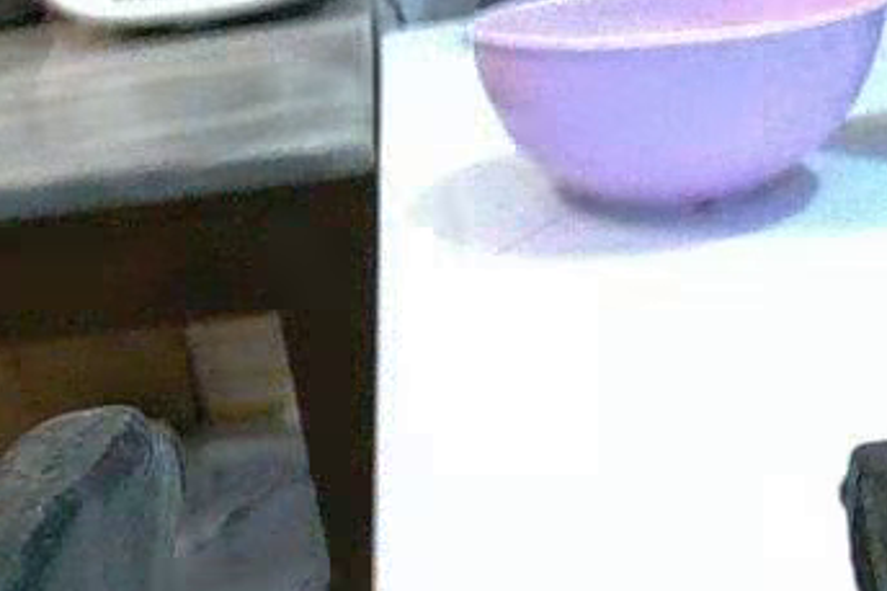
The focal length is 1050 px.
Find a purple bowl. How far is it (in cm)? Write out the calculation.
Location: (682, 86)
Opposite edges: (492, 99), (865, 79)
Span in the image = sqrt((865 - 492)^2 + (99 - 79)^2) = 374 px
Physical span ≈ 12.1 cm
Distance = focal length * physical span / span in the image = 1050 * 12.1 / 374 = 34.0 cm
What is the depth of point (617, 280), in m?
0.32
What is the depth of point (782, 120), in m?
0.33
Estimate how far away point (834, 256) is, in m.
0.32
